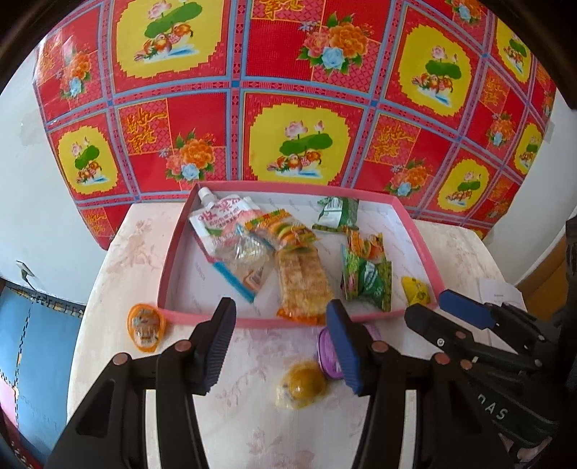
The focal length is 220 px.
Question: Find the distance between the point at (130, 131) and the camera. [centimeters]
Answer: 18.8

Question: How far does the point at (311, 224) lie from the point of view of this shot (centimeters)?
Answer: 27.2

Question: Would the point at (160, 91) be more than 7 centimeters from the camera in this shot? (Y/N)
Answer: Y

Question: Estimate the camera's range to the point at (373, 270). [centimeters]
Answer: 19.0

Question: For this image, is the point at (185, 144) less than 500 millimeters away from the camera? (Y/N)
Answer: Y

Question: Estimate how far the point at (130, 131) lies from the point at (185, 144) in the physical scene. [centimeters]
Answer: 7.4

